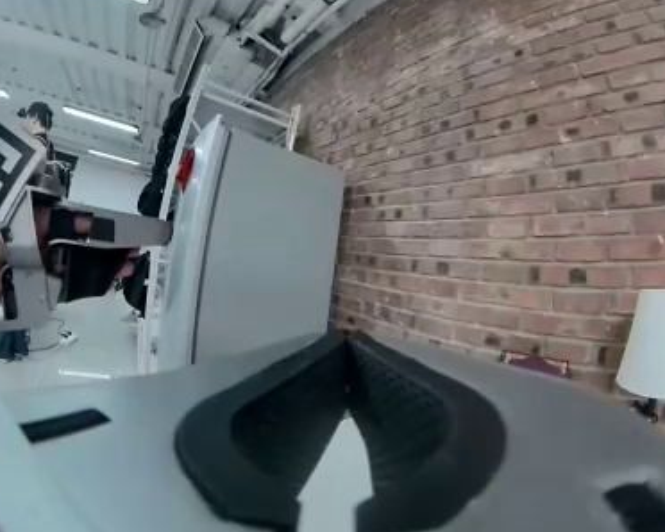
Input: what depth is the spot at (x=469, y=195) at
Reply in plain English.
Output: The estimated depth of the spot at (x=469, y=195) from the camera is 69.8cm.
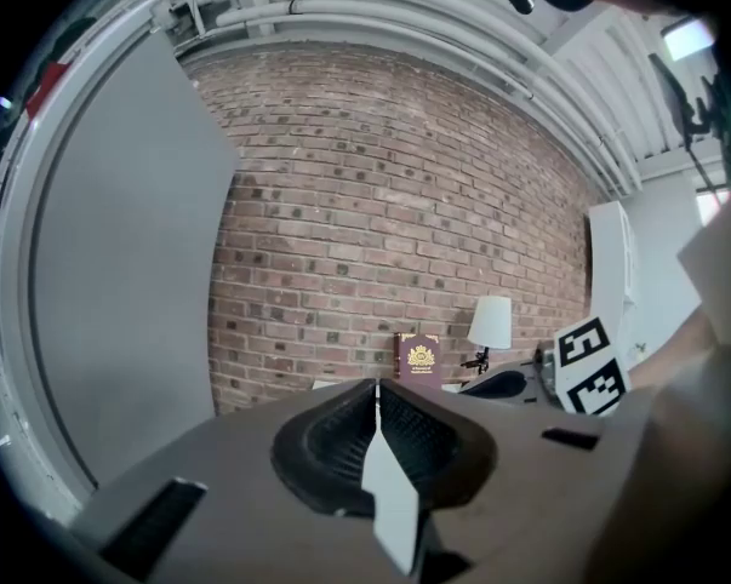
Input: what depth is the spot at (x=422, y=164) at
Reply in plain English.
Output: The estimated depth of the spot at (x=422, y=164) from the camera is 61.4cm.
